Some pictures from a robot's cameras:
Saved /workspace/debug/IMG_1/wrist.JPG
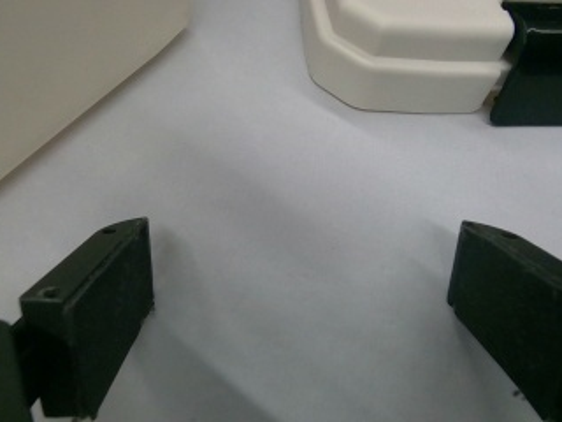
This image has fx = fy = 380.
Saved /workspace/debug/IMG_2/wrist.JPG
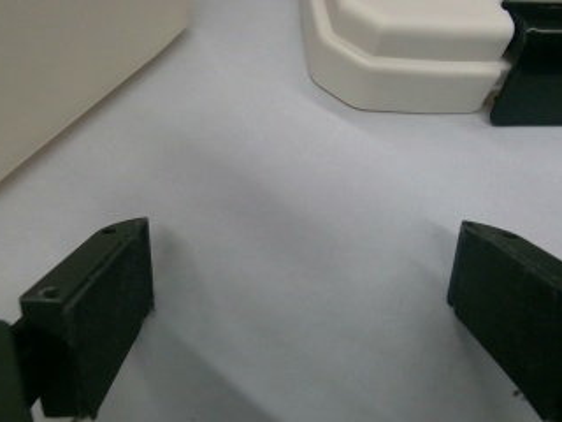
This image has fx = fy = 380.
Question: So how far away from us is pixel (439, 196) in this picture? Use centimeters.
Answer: 11.9 centimeters

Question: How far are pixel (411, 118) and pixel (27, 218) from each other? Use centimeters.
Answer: 12.8 centimeters

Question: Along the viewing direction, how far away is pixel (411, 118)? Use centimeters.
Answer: 13.3 centimeters

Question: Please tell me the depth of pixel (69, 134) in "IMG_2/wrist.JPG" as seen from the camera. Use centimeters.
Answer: 12.5 centimeters

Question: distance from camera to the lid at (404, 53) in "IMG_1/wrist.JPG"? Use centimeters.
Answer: 11.8 centimeters

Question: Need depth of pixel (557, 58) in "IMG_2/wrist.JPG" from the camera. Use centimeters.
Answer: 11.7 centimeters

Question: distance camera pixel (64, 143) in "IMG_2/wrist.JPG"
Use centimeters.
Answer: 12.3 centimeters

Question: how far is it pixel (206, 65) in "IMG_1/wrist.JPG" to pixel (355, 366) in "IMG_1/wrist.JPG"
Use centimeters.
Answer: 11.3 centimeters

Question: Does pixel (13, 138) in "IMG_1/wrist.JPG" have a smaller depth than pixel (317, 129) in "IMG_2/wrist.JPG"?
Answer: yep

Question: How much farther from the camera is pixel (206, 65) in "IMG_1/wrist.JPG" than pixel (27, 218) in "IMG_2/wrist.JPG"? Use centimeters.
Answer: 3.1 centimeters

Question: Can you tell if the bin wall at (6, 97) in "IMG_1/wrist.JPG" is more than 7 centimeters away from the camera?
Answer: yep

